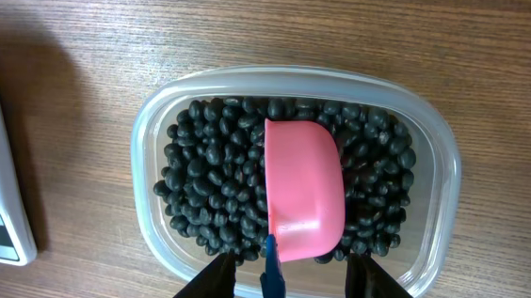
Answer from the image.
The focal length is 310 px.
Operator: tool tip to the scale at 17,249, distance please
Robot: 12.2 in, roughly.
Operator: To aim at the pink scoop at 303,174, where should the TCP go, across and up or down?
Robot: 0.1 in right and 0.3 in up to line up with the pink scoop at 303,174.
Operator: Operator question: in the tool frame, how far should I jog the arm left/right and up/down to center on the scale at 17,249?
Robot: The in-plane displacement from the gripper axis to the scale at 17,249 amounts to 9.9 in left and 4.7 in down.
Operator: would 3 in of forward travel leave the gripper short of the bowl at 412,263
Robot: no
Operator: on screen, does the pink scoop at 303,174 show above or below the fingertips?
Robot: In the shot, the pink scoop at 303,174 is above the fingertips.
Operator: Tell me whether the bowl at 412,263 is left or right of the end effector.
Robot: For the bowl at 412,263, it's right.
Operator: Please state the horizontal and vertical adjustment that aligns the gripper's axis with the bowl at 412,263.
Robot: The sideways and vertical offset from the gripper's axis to the bowl at 412,263 is 2.3 in right and 1.6 in down.
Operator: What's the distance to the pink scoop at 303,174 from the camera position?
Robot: 5.4 in or so.
